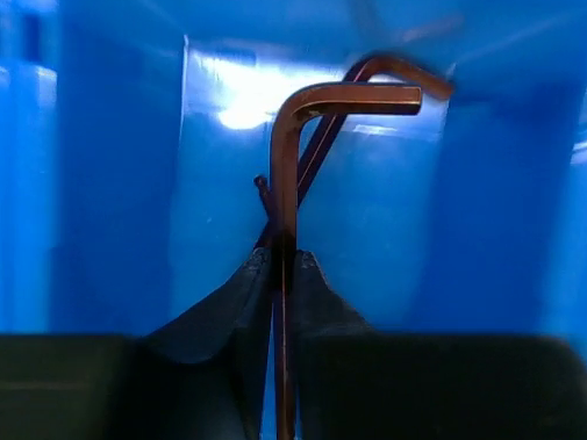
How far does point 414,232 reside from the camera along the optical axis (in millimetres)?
224

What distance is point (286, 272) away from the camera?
0.14 m

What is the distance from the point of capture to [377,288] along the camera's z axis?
0.23 metres

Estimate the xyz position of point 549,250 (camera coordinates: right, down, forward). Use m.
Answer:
(0.067, 0.008, 0.119)

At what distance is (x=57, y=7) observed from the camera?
0.11 metres

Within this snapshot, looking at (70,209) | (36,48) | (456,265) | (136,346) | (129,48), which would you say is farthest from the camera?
(456,265)

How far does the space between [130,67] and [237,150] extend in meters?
0.07

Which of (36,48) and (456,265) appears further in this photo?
(456,265)

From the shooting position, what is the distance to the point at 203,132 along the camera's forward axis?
217mm

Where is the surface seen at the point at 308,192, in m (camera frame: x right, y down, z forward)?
(0.007, -0.014, 0.222)

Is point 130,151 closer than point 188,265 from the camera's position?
Yes

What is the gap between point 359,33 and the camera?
0.17 meters

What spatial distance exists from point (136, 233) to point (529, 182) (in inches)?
5.67

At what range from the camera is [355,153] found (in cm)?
21.7

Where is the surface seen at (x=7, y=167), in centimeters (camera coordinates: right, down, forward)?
(-7.1, -1.3, 11.4)

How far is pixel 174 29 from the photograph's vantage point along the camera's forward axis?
0.19m

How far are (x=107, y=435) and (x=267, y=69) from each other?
7.70 inches

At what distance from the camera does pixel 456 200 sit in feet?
0.63

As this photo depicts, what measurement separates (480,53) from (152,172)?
13.9cm

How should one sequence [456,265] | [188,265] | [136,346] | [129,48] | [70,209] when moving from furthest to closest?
[188,265] > [456,265] > [129,48] > [70,209] > [136,346]

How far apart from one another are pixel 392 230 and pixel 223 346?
0.16 meters

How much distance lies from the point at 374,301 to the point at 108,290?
0.419 feet
